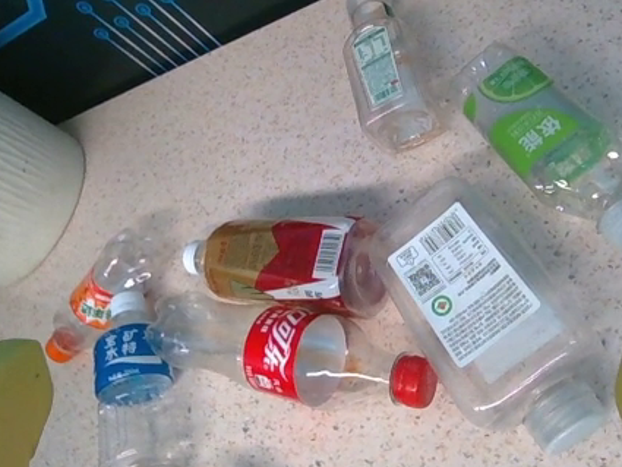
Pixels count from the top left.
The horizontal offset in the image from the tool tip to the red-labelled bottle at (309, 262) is 12 mm left.
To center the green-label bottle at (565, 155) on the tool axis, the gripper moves 142 mm right and 78 mm down.
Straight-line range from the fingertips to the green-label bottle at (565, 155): 286 mm.
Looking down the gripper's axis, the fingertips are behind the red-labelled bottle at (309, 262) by 252 mm.
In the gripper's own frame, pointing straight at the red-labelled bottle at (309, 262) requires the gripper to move down.
